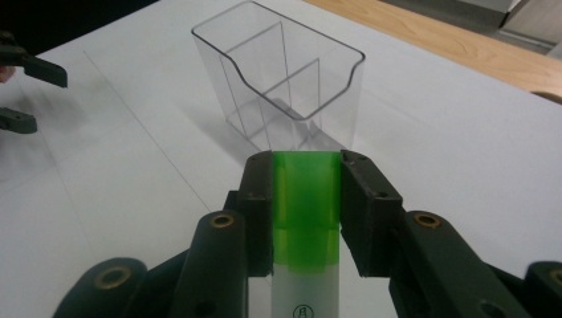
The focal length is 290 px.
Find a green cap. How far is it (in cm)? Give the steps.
Pixel: (305, 168)
Endpoints: (306, 153), (306, 272)
Size in the image = 272 − 153 = 119 px
Real size ≈ 3.9 cm
Depth = focal length × real size / size in the image = 290 × 3.9 / 119 = 9.5 cm
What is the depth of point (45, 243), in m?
0.24
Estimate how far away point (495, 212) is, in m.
0.21
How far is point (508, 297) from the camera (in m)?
0.05
